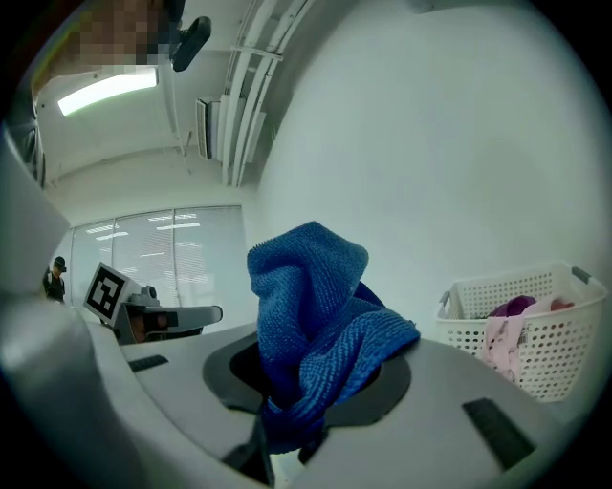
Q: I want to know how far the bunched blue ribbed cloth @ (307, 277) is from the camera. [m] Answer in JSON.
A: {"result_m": 0.073}
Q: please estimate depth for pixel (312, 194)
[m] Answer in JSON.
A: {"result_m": 0.924}
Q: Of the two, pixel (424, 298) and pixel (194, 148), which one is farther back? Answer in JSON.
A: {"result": "pixel (194, 148)"}
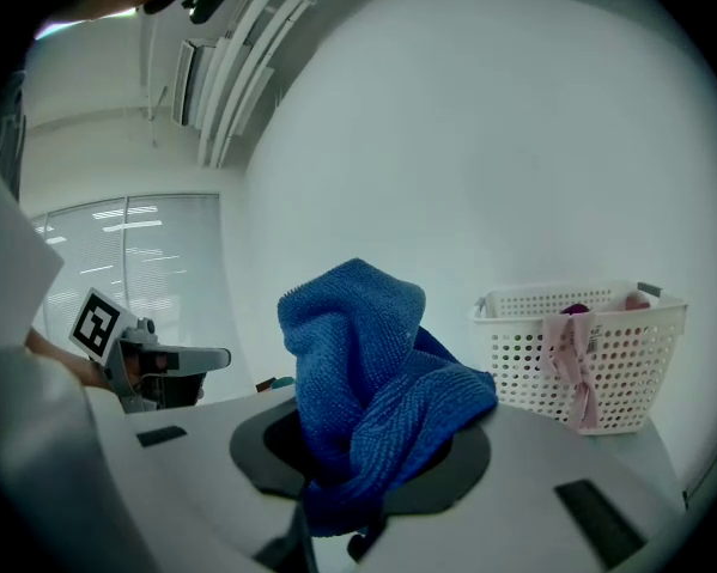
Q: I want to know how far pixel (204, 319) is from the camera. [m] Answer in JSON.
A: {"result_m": 1.553}
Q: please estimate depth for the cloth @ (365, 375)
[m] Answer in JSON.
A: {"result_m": 0.067}
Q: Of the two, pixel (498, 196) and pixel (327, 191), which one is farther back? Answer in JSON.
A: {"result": "pixel (327, 191)"}
